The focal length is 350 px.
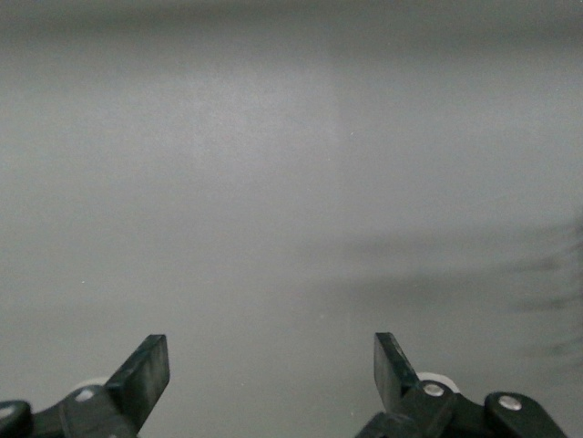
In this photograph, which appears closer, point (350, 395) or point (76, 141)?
point (76, 141)

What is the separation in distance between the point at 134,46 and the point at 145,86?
0.191 ft

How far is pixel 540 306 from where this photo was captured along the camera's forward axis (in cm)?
55.3

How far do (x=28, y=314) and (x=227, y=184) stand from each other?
0.406 metres

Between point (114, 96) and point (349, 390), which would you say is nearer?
point (114, 96)

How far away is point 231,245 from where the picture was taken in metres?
0.556

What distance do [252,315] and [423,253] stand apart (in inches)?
11.33

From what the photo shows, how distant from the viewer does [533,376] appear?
22.47 inches

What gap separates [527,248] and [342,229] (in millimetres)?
288

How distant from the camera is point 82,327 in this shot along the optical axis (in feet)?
1.925

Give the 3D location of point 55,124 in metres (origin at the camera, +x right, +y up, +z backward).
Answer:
(-0.367, 0.151, -0.537)

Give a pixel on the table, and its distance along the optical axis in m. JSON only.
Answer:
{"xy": [271, 351], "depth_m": 0.582}

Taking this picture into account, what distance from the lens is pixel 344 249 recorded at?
551 millimetres

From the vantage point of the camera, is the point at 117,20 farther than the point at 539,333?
No

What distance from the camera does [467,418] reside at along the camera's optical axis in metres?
0.099

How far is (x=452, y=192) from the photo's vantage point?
531 millimetres

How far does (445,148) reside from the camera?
521mm

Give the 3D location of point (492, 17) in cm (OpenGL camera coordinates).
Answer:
(27.8, 28.7, -49.1)
